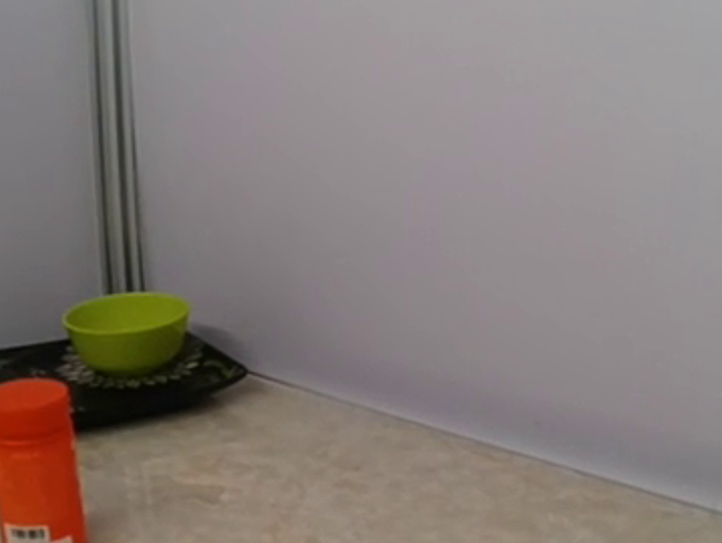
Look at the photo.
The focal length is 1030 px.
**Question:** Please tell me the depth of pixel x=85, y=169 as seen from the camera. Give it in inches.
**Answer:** Depth: 41.0 inches.

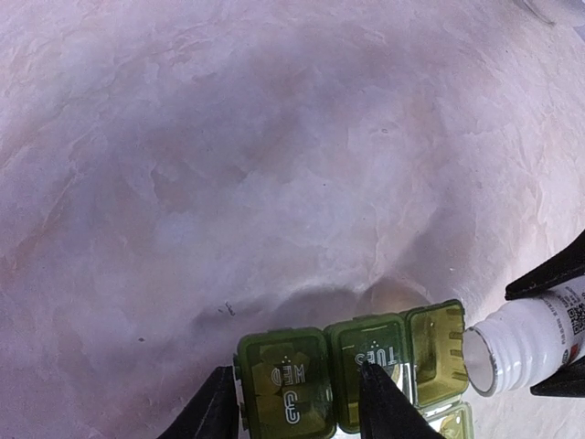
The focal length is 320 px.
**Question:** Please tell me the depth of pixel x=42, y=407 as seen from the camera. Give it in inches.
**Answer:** Depth: 3.6 inches.

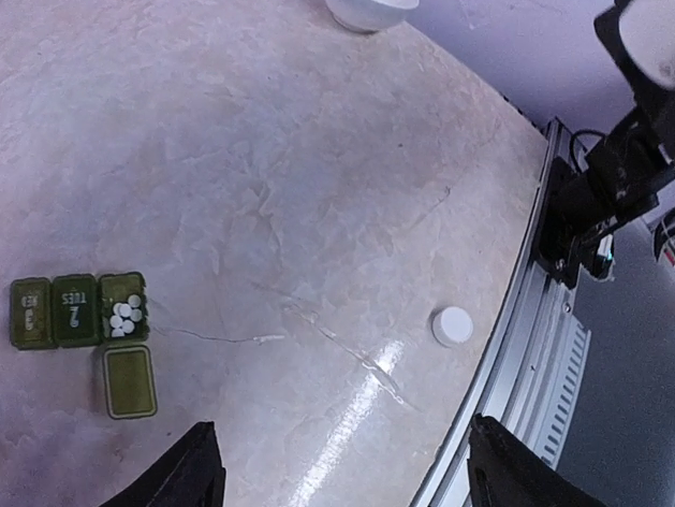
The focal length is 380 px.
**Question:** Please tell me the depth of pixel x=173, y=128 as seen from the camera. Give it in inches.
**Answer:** Depth: 10.6 inches.

